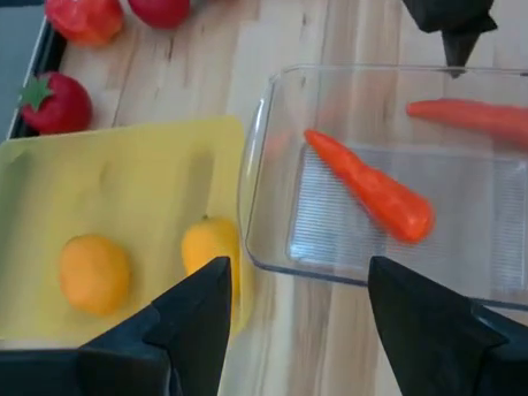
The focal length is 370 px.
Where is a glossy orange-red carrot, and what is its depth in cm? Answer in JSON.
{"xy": [398, 208], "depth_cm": 31.3}
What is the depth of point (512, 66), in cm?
35.2
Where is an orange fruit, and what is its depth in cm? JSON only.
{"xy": [94, 259], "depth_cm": 33.4}
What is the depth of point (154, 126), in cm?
33.2
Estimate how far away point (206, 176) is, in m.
0.385
